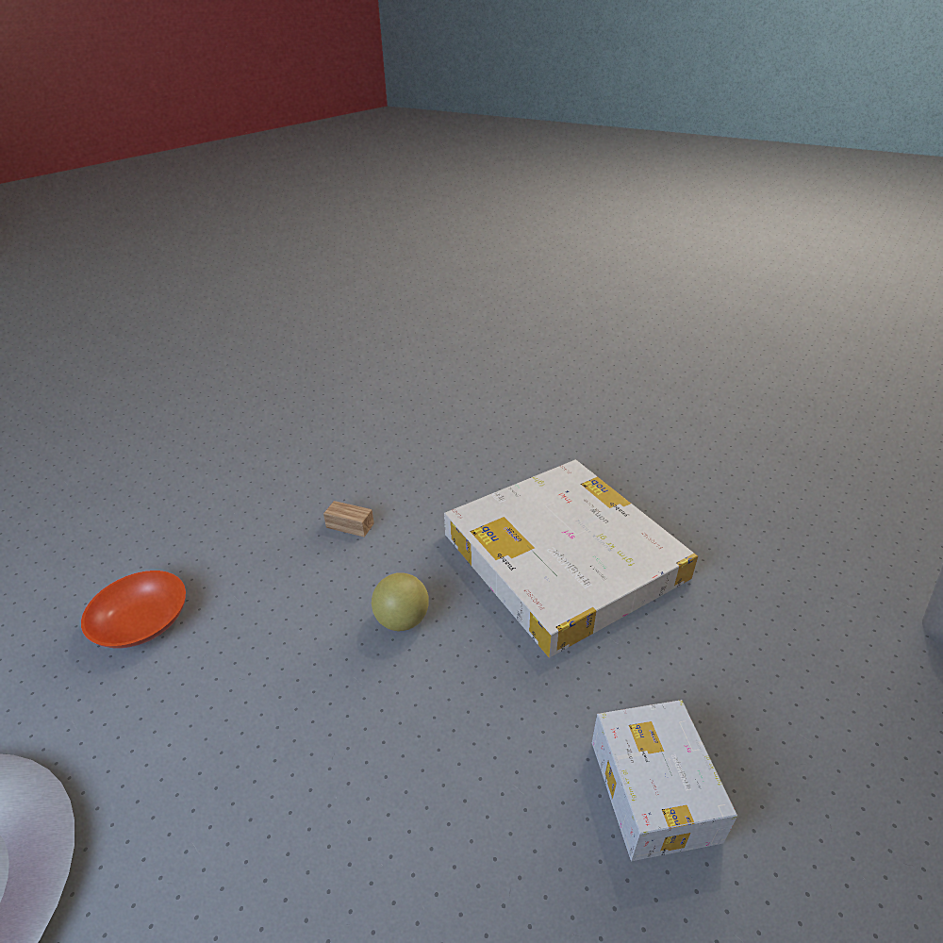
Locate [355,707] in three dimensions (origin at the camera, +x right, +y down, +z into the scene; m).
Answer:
(-0.106, 0.217, 0.579)

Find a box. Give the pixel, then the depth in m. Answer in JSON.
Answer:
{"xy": [567, 554], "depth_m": 0.679}

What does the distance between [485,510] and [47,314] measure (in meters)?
1.127

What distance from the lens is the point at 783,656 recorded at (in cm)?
61.4

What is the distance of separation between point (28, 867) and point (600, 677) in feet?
1.574

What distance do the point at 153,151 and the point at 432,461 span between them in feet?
8.328

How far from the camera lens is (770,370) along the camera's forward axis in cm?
106.7

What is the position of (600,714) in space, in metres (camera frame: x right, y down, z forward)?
(0.106, 0.199, 0.517)

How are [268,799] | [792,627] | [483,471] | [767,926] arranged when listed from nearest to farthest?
[767,926], [268,799], [792,627], [483,471]

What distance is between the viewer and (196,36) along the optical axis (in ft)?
8.587

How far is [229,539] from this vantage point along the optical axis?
760 mm

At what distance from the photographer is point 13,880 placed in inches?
18.31

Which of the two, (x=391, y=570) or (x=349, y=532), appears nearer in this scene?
(x=391, y=570)

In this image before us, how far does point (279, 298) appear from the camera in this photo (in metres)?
1.357

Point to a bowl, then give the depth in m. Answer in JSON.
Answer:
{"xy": [134, 609], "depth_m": 0.671}

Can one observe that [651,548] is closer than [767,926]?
No

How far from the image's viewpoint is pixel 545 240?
1.630 meters

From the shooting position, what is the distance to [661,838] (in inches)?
17.94

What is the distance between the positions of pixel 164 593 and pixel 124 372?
590 millimetres
